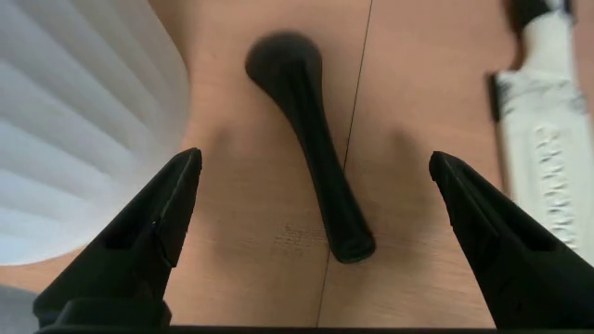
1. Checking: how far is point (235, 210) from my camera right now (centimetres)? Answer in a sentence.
Point (235, 210) is at a depth of 19.3 centimetres.
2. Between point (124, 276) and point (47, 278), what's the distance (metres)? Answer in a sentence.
The distance separating point (124, 276) and point (47, 278) is roughly 0.158 metres.
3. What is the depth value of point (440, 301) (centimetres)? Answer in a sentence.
Seen from the camera, point (440, 301) lies at a depth of 17.6 centimetres.
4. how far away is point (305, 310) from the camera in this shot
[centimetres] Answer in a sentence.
Along the camera's viewing axis, point (305, 310) is 17.7 centimetres out.
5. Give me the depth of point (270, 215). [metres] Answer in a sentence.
Point (270, 215) lies at roughly 0.191 metres from the camera.
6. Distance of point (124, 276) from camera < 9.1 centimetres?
Yes.
